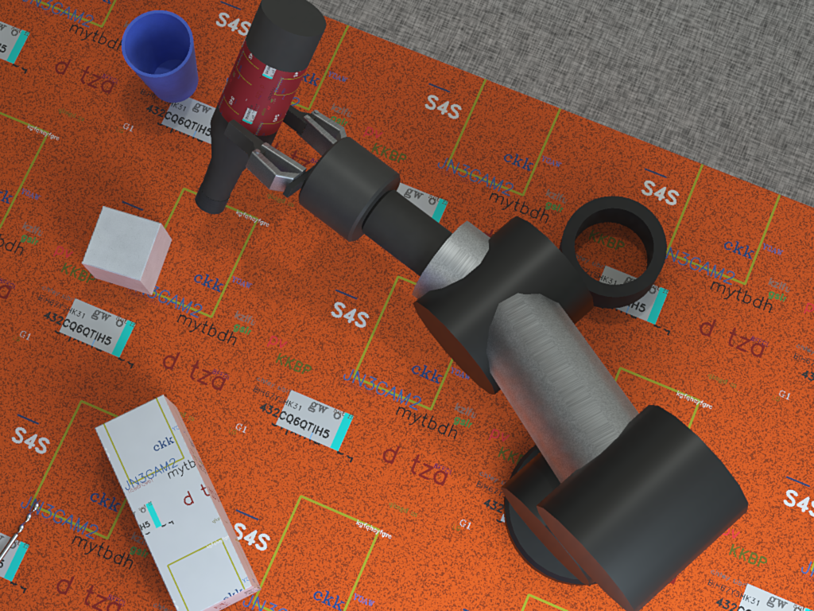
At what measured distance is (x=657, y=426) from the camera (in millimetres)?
1104

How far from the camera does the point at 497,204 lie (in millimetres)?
1481

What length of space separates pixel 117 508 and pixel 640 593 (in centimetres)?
56.0

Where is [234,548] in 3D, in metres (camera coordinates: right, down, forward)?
(-0.156, 0.220, 1.341)

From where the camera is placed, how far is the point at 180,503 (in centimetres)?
134.7

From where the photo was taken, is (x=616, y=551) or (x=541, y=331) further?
(x=541, y=331)

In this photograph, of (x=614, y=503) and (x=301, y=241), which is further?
(x=301, y=241)

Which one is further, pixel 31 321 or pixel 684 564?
pixel 31 321

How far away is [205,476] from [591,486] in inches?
17.42

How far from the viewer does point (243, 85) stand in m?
1.30

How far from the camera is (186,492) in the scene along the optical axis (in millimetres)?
1349

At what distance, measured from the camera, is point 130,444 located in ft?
4.46

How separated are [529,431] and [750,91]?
1.16 m

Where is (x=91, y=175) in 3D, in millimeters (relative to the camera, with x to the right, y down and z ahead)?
(-319, -132, 1499)

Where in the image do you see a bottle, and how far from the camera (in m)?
[259,89], 1.298 m

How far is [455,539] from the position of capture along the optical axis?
4.613 ft

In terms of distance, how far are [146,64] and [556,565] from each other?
640mm

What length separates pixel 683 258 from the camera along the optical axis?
4.802ft
